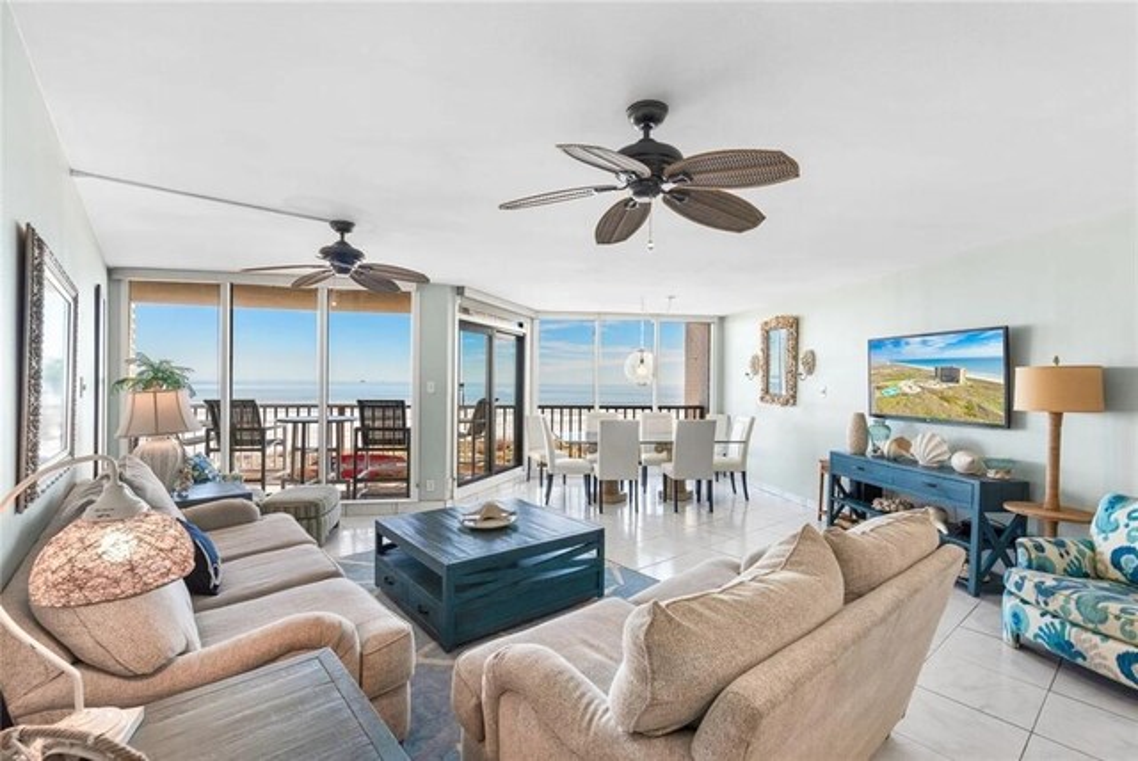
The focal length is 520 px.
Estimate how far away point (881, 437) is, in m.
4.60
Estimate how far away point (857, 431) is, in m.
4.52
